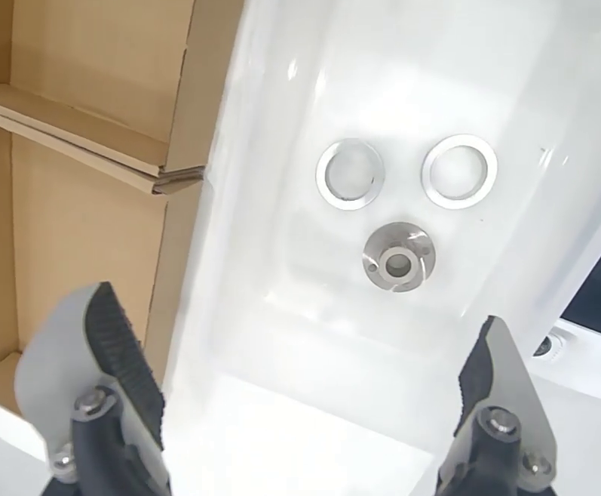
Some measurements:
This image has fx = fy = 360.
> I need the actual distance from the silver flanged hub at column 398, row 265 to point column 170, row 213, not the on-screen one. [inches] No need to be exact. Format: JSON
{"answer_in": 7}
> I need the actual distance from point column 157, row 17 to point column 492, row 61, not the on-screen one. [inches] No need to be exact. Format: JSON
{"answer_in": 9}
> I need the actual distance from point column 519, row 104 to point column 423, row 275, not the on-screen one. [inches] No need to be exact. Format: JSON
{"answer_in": 5}
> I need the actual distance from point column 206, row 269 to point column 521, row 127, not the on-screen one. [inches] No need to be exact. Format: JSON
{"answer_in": 11}
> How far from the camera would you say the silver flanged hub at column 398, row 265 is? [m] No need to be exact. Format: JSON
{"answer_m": 0.28}
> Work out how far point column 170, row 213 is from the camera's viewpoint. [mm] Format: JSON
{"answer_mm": 268}
